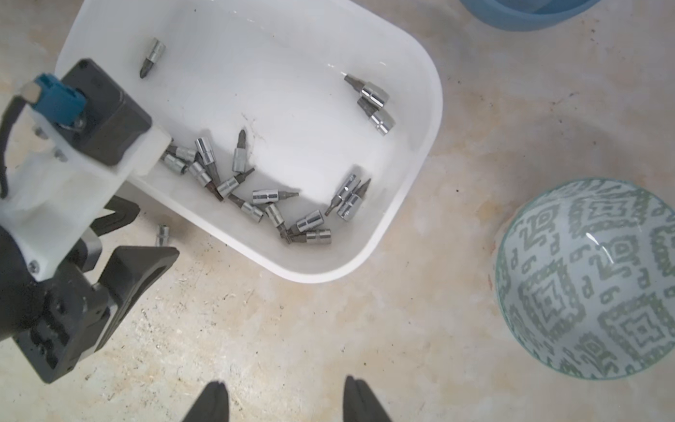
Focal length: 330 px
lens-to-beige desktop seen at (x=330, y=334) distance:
27.8 cm
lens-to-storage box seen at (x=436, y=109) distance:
21.1 cm
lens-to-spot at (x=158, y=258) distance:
20.3 cm
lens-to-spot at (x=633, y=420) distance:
29.6 cm
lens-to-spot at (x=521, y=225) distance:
26.8 cm
